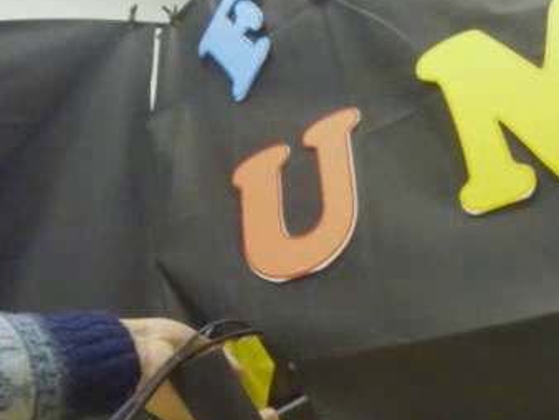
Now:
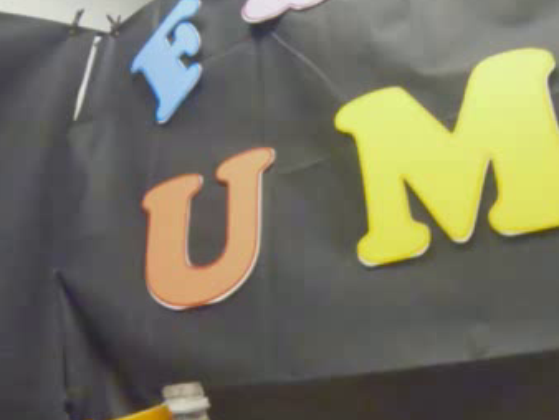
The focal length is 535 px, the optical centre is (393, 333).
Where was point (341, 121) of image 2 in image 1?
[423, 71]
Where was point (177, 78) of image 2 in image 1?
[247, 54]
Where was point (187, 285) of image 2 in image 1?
[288, 255]
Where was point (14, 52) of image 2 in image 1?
[74, 54]
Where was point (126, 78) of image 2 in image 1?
[195, 62]
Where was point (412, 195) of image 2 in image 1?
[510, 136]
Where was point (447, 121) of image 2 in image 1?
[533, 57]
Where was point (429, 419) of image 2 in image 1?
[556, 374]
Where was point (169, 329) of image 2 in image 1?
[274, 304]
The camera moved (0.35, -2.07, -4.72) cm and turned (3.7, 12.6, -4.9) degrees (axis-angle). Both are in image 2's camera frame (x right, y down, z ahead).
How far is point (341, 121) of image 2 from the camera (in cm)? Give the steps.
In image 1: (423, 71)
Lens distortion: too large to triangulate
Depth by eye ≈ 80.7 cm
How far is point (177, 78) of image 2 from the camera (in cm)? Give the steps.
In image 1: (247, 54)
Lens distortion: too large to triangulate
Depth by eye ≈ 101.3 cm
